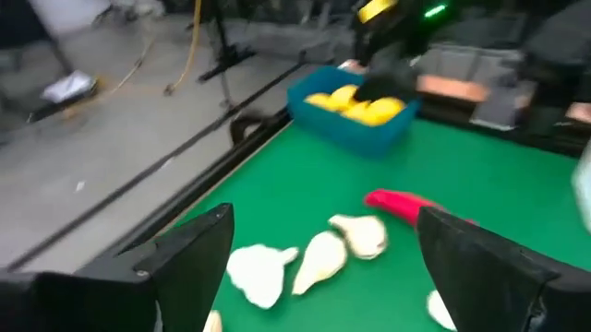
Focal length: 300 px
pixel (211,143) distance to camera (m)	1.850
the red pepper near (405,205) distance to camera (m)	0.338
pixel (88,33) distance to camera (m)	3.736
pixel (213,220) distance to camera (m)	0.090
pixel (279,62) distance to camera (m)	2.649
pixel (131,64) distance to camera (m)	2.920
